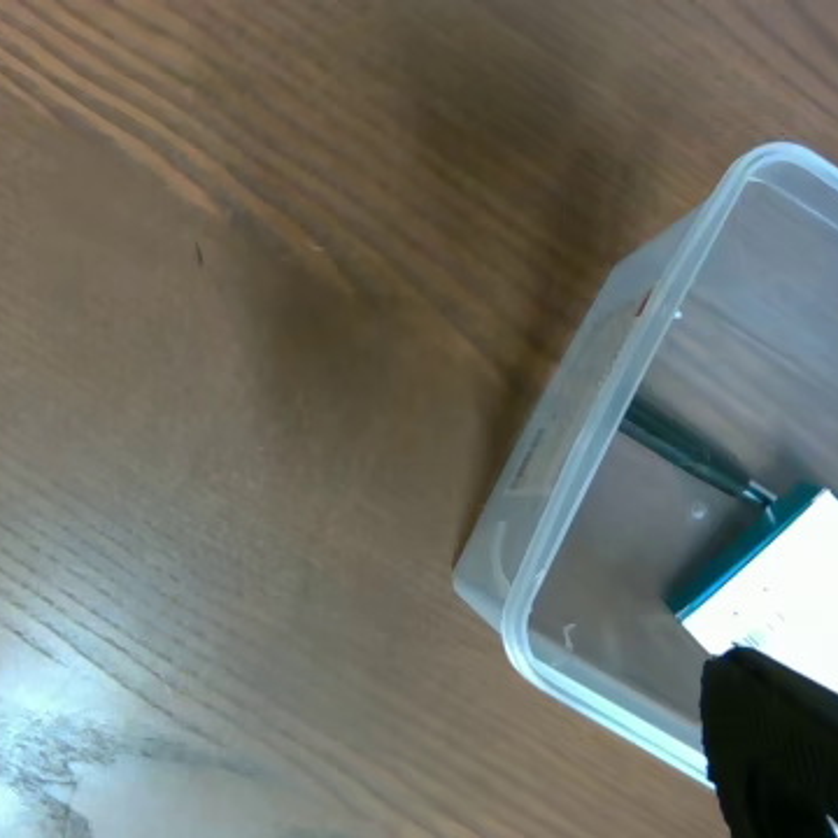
hand lateral shift for the container at pixel (x=806, y=324) ... right 21 cm
the container at pixel (x=806, y=324) distance from viewpoint ... 34 cm
